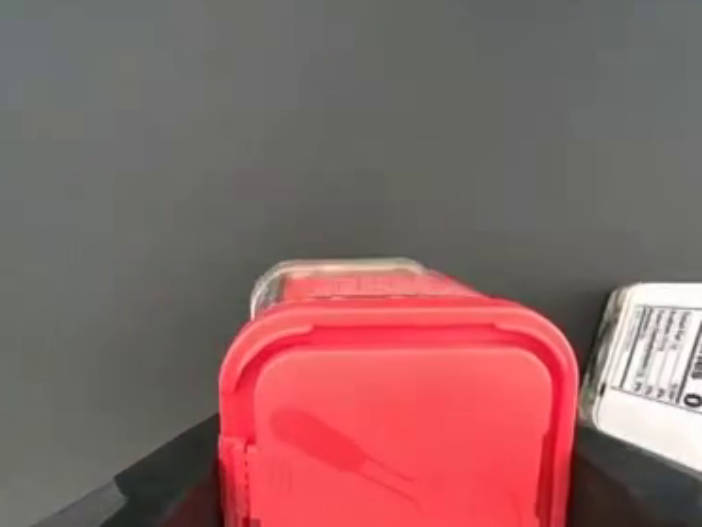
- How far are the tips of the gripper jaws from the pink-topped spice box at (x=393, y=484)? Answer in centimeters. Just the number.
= 3.1
